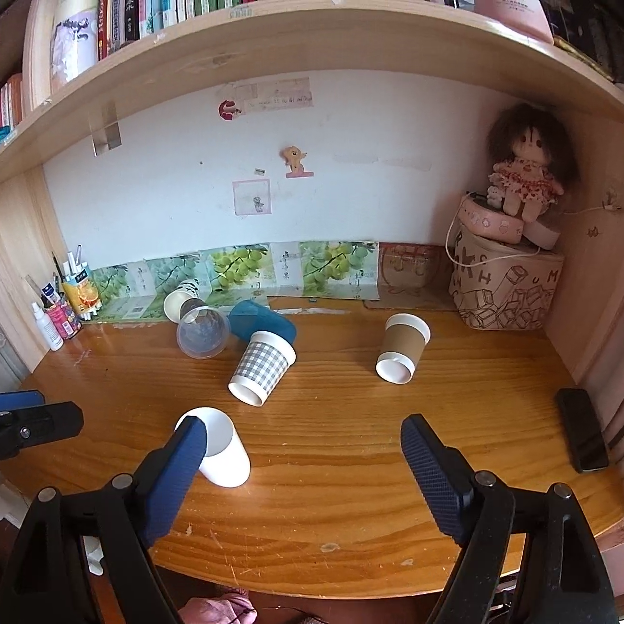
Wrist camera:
Taking horizontal pixel position as a number rising toward the right, does the brown-sleeved cup @ 408,334 score lower than the white cup @ 224,464?

no

Would nudging the brown-sleeved cup @ 408,334 rightward in the camera's view give it more room from the white cup @ 224,464?

yes

If you stood behind the camera looking the way it points, which hand would be on the side of the lettered storage basket @ 510,293: left or right?

right

